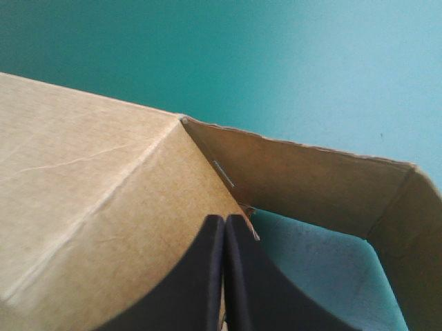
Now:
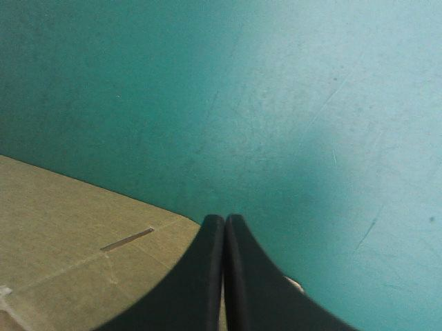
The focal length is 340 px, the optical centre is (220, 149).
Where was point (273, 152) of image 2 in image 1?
hidden
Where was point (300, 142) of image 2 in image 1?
hidden
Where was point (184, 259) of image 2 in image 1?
on the gripper
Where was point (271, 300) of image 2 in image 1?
on the gripper
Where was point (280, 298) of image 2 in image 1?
on the gripper
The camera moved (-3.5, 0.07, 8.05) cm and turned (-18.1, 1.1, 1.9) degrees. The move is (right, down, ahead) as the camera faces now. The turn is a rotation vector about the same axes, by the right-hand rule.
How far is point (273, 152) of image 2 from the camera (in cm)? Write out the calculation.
Match in image 1: hidden, so can't triangulate
Depth ≈ 26.0 cm
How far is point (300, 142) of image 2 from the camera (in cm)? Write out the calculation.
Match in image 1: hidden, so can't triangulate
Depth ≈ 25.5 cm
